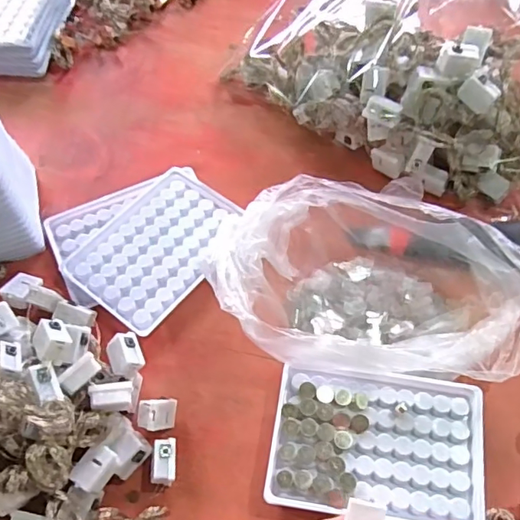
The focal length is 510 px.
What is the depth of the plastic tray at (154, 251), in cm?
40.7
